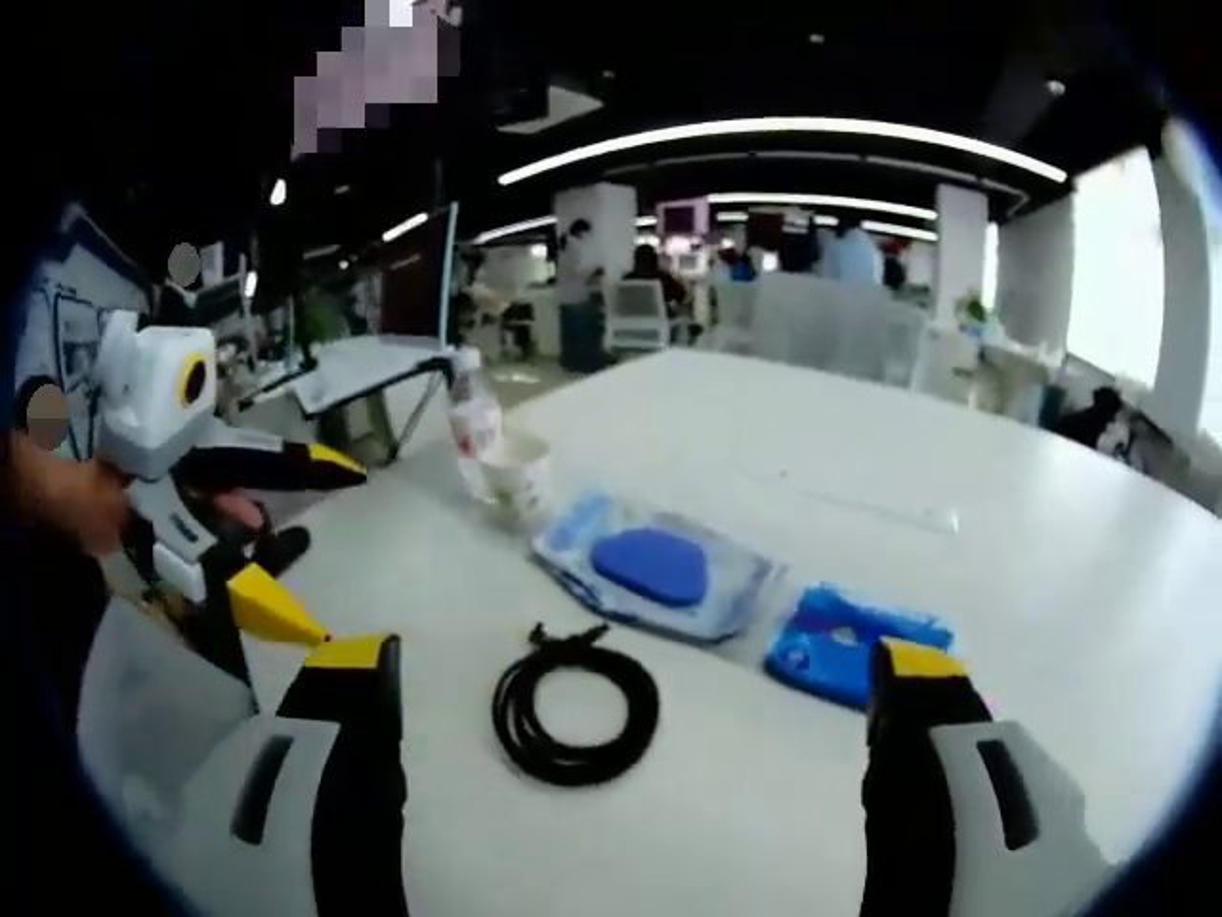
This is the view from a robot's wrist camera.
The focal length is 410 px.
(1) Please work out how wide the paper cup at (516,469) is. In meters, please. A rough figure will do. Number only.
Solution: 0.06
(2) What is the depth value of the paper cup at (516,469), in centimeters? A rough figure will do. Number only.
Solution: 37
